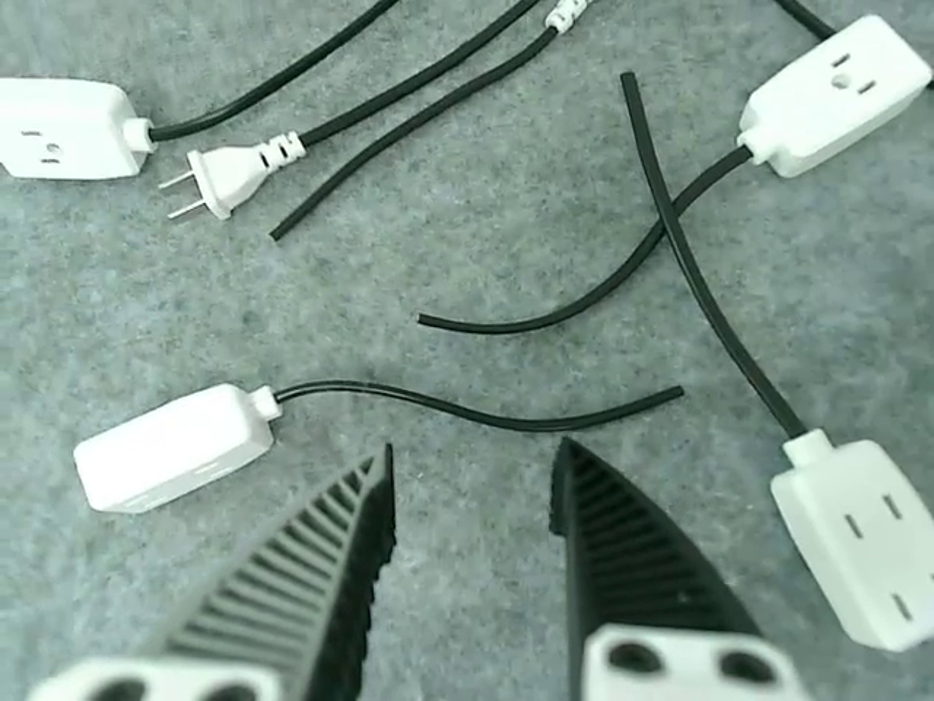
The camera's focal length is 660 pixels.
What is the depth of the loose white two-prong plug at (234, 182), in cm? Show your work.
True span ~ 2.0 cm
Endpoints: (228, 146), (239, 205)
Apparent span = sqrt((239 - 228)**2 + (205 - 146)**2) = 60 px
Depth = focal length * true span / apparent span = 660 * 2.0 / 60 = 22.0 cm
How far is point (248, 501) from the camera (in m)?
0.21
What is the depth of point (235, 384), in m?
0.22
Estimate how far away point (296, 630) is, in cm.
8.2
